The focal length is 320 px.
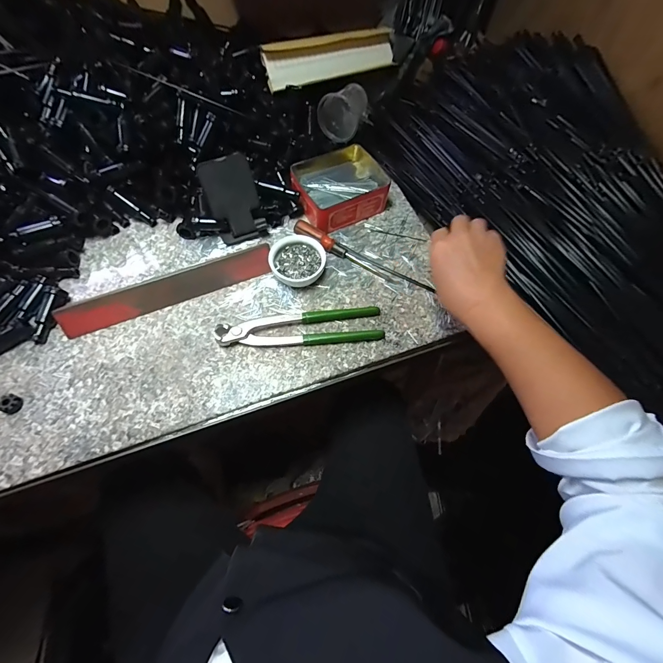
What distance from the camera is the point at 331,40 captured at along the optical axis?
53.0 cm

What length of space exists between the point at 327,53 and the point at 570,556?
2.311ft

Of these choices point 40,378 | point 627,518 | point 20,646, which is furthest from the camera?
point 20,646

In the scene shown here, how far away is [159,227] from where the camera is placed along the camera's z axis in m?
0.47

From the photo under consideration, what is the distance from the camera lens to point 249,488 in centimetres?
97.2

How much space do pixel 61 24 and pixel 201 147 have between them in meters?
0.24

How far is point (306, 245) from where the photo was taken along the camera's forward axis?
1.442 ft

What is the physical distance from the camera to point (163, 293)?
0.41 metres

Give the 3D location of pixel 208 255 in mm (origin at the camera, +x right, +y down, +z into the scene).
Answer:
(-172, -106, 453)

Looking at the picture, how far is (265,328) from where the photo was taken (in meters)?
0.40

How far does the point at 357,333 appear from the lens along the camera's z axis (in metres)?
0.40

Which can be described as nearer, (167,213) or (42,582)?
(167,213)

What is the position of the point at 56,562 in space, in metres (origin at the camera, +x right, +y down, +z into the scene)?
(-0.815, 0.685, 0.960)

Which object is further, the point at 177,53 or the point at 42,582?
the point at 42,582

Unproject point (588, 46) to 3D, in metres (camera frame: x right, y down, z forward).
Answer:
(0.384, -0.425, 0.484)

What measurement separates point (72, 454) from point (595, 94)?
2.577 ft

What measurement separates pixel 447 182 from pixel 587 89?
215 mm

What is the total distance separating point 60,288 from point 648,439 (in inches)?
24.24

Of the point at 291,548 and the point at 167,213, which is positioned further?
the point at 167,213

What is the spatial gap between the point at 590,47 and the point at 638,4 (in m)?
0.06

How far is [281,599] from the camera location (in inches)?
9.39

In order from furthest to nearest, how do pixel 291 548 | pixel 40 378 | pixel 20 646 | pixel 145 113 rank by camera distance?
pixel 20 646 > pixel 145 113 > pixel 40 378 > pixel 291 548

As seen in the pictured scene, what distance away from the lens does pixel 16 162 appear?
413 millimetres
